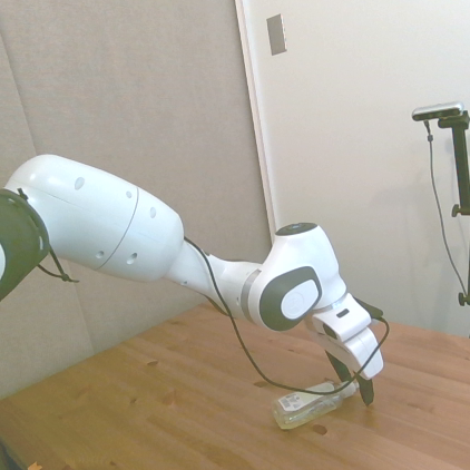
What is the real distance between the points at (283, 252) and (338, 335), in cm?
15.2
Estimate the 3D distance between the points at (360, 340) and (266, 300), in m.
0.167
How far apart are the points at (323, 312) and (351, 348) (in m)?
0.071
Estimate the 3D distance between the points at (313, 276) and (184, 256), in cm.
19.1
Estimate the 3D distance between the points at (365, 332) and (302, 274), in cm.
14.3
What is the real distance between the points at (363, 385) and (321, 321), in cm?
14.8
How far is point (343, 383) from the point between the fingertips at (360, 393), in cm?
3.8
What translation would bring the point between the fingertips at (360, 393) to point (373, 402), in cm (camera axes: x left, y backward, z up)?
-1.8, 3.9, -0.2
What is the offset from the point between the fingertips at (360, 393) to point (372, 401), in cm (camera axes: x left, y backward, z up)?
-1.6, 4.2, 0.1
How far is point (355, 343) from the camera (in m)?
0.670
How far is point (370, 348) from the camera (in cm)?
67.5
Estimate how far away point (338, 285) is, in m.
0.701
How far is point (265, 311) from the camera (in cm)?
61.5
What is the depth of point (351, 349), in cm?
66.7
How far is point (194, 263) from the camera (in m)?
0.655
